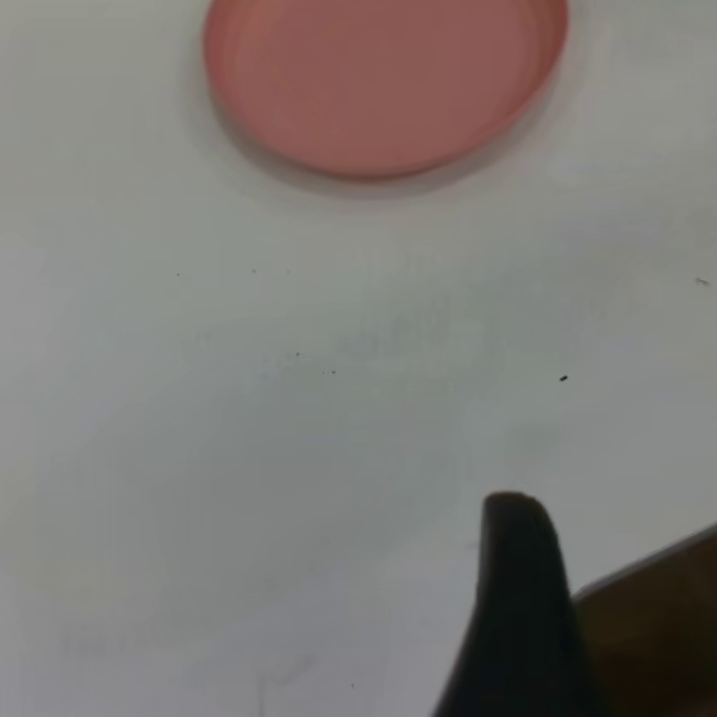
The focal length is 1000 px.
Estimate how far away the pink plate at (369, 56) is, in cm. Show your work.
Physical size: about 19.3 cm
Edge pixels: (206, 56), (559, 56)
Apparent size = 559 - 206 = 353 px
Distance = focal length * physical size / apparent size = 1000 * 19.3 / 353 = 54.7 cm
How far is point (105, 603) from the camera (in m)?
0.434
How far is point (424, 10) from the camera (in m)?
0.569
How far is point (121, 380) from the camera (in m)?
0.483
